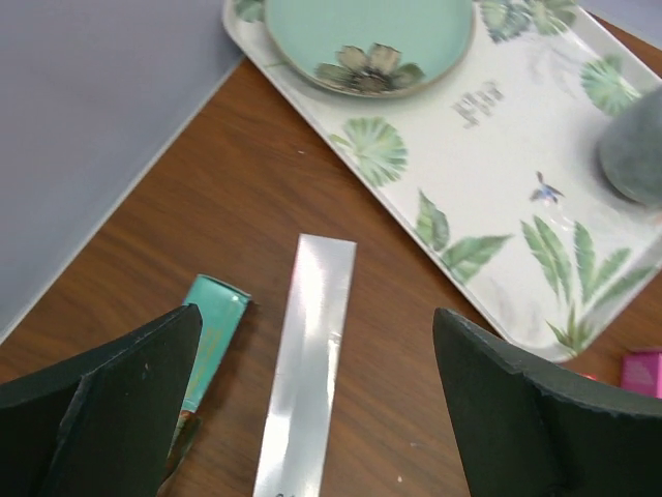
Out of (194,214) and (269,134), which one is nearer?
(194,214)

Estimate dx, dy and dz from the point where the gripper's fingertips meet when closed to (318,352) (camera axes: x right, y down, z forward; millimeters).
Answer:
(-4, 40, 112)

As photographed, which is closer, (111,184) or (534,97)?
(111,184)

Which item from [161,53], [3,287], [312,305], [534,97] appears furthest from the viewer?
[534,97]

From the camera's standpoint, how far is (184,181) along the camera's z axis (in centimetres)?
34.6

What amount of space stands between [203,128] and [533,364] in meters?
0.345

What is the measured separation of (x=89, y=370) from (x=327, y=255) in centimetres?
20.0

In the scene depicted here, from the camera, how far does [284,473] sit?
9.49 inches

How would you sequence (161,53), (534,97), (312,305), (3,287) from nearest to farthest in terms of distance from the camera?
1. (312,305)
2. (3,287)
3. (161,53)
4. (534,97)

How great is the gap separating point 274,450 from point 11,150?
256 millimetres

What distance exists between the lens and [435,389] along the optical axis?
315 millimetres

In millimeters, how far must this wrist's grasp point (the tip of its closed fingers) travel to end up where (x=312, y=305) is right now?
121

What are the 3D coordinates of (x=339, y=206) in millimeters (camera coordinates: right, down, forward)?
(2, -39, 351)

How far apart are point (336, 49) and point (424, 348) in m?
0.282

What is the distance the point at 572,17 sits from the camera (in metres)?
0.417

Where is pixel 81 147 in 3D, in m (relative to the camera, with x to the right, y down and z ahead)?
(-0.195, -0.079, 0.304)

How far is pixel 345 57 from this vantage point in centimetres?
37.5

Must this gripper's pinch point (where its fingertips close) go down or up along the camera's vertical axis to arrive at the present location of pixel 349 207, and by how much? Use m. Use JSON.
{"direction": "up", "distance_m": 0.063}

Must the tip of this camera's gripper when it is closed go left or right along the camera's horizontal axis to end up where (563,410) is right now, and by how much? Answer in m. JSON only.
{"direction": "right", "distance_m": 0.046}

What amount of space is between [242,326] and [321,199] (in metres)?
0.125

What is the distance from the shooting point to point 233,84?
0.376m

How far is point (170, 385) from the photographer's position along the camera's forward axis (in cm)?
12.1

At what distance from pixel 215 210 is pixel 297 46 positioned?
17.1cm

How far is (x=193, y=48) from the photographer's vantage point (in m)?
0.368

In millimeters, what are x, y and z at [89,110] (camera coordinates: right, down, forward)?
(-184, -105, 296)

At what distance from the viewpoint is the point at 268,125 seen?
1.204 feet

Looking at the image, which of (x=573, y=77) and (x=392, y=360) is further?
(x=573, y=77)
